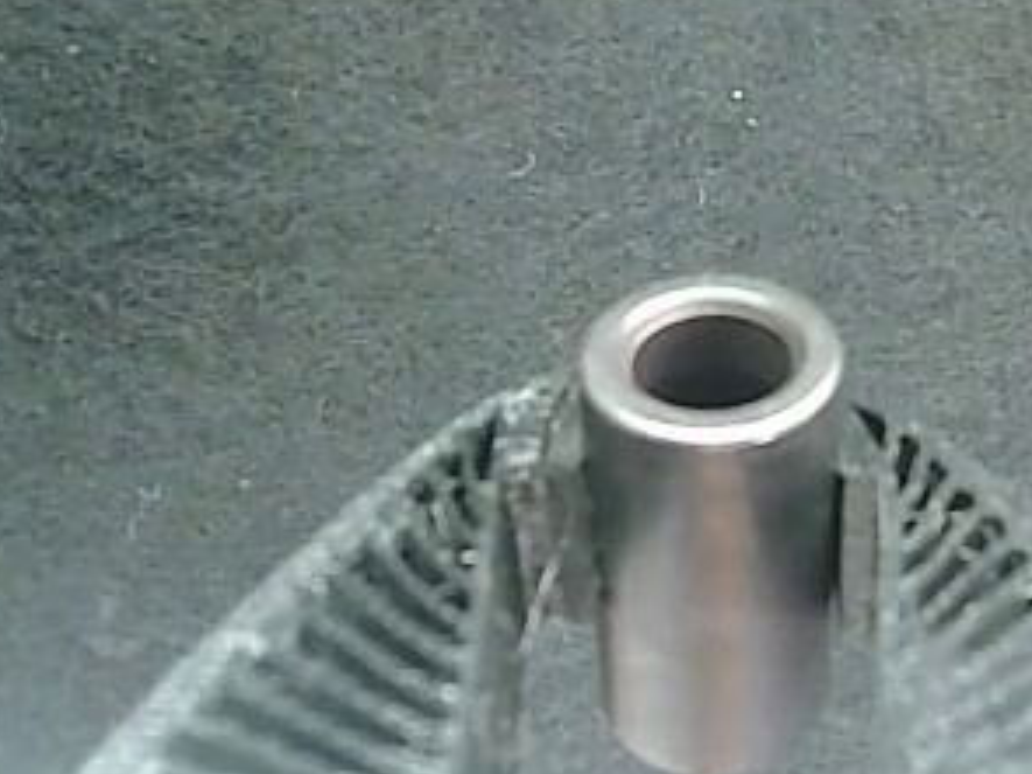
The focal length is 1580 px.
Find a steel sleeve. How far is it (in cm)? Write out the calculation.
Position in the image: (708, 593)
Edges: (578, 528), (841, 528)
Apparent size = 841 - 578 = 263 px
True size ~ 2.0 cm
Depth = focal length * true size / apparent size = 1580 * 2.0 / 263 = 12.0 cm
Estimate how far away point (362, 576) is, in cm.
10.3
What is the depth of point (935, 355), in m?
0.22
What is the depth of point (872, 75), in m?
0.23
